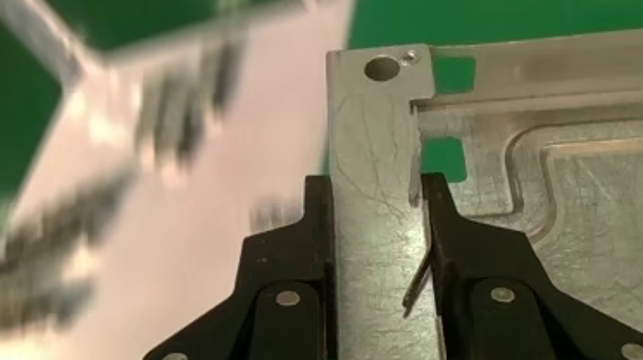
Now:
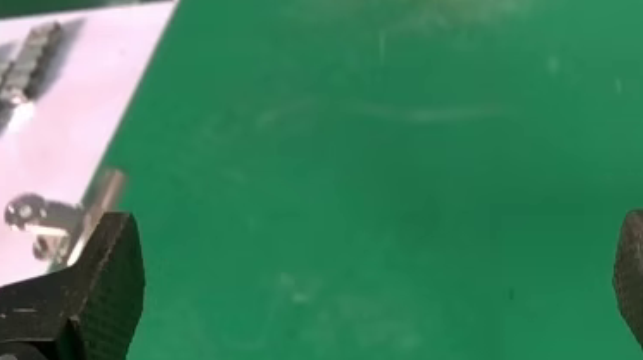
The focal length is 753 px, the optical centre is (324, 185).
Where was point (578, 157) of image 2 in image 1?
out of view
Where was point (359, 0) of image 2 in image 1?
out of view
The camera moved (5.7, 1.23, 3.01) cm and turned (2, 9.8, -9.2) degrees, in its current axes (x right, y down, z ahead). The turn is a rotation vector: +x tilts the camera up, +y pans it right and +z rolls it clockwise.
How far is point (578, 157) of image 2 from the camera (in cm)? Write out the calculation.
In image 1: out of view, so can't triangulate
Estimated depth: about 40.3 cm
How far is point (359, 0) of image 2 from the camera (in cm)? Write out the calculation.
In image 1: out of view, so can't triangulate
Estimated depth: about 54.0 cm
